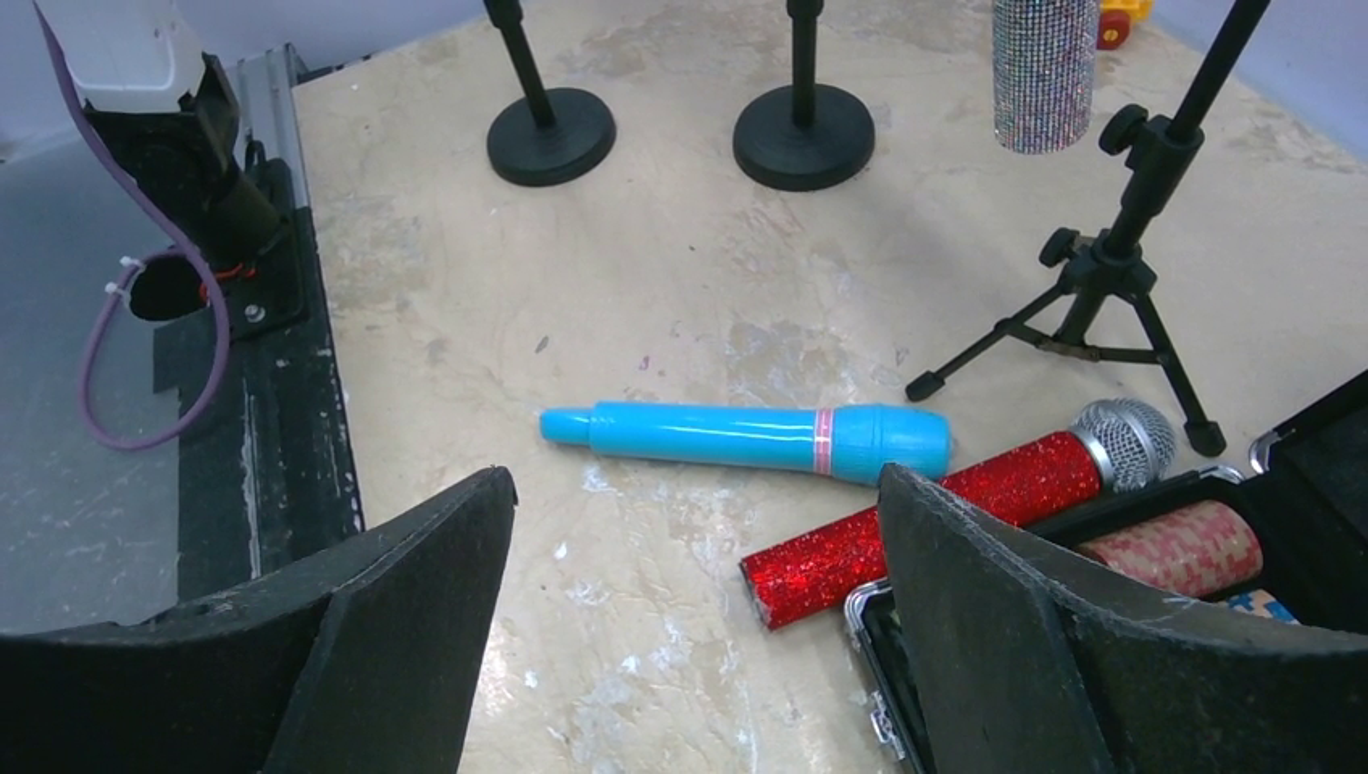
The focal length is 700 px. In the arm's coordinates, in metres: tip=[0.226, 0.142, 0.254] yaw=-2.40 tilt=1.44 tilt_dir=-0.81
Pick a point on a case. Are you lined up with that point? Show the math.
Case: pixel (1304, 503)
Going straight down, the gripper lands at: (752, 735)
Offset right in the image ≈ 0.262 m
Offset up in the image ≈ 0.083 m
Image right, in the arm's axes = (cos(yaw), sin(yaw)) = (cos(-2.40), sin(-2.40)) = (-0.737, -0.675)
Image up, in the arm's axes = (-sin(yaw), cos(yaw)) = (0.675, -0.737)
Move = offset right × image right + offset up × image up = 0.262 × (-0.737, -0.675) + 0.083 × (0.675, -0.737) = (-0.137, -0.238) m
New position = tip + move = (0.226, 0.142) + (-0.137, -0.238) = (0.089, -0.096) m
Length of the move = √((-0.137)² + (-0.238)²) = 0.275 m
Lined up (within 0.02 m)? 0.275 ≥ 0.02, so no
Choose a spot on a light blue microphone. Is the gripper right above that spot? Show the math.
Light blue microphone: pixel (828, 442)
Going straight down, the gripper lands at: (752, 735)
Offset right in the image ≈ 0.048 m
Offset up in the image ≈ 0.134 m
Image right, in the arm's axes = (cos(yaw), sin(yaw)) = (cos(-2.40), sin(-2.40)) = (-0.737, -0.675)
Image up, in the arm's axes = (-sin(yaw), cos(yaw)) = (0.675, -0.737)
Move = offset right × image right + offset up × image up = 0.048 × (-0.737, -0.675) + 0.134 × (0.675, -0.737) = (0.055, -0.131) m
New position = tip + move = (0.226, 0.142) + (0.055, -0.131) = (0.281, 0.011) m
Length of the move = √(0.055² + (-0.131)²) = 0.142 m
Lined up (within 0.02 m)? 0.142 ≥ 0.02, so no
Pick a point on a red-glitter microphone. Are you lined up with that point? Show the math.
Red-glitter microphone: pixel (1109, 455)
Going straight down, the gripper lands at: (752, 735)
Offset right in the image ≈ 0.185 m
Offset up in the image ≈ 0.114 m
Image right, in the arm's axes = (cos(yaw), sin(yaw)) = (cos(-2.40), sin(-2.40)) = (-0.737, -0.675)
Image up, in the arm's axes = (-sin(yaw), cos(yaw)) = (0.675, -0.737)
Move = offset right × image right + offset up × image up = 0.185 × (-0.737, -0.675) + 0.114 × (0.675, -0.737) = (-0.059, -0.209) m
New position = tip + move = (0.226, 0.142) + (-0.059, -0.209) = (0.167, -0.067) m
Length of the move = √((-0.059)² + (-0.209)²) = 0.217 m
Lined up (within 0.02 m)? 0.217 ≥ 0.02, so no
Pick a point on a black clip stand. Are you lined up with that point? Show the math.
Black clip stand: pixel (1104, 273)
Going straight down, the gripper lands at: (752, 735)
Offset right in the image ≈ 0.188 m
Offset up in the image ≈ 0.186 m
Image right, in the arm's axes = (cos(yaw), sin(yaw)) = (cos(-2.40), sin(-2.40)) = (-0.737, -0.675)
Image up, in the arm's axes = (-sin(yaw), cos(yaw)) = (0.675, -0.737)
Move = offset right × image right + offset up × image up = 0.188 × (-0.737, -0.675) + 0.186 × (0.675, -0.737) = (-0.013, -0.264) m
New position = tip + move = (0.226, 0.142) + (-0.013, -0.264) = (0.213, -0.122) m
Length of the move = √((-0.013)² + (-0.264)²) = 0.264 m
Lined up (within 0.02 m)? 0.264 ≥ 0.02, so no
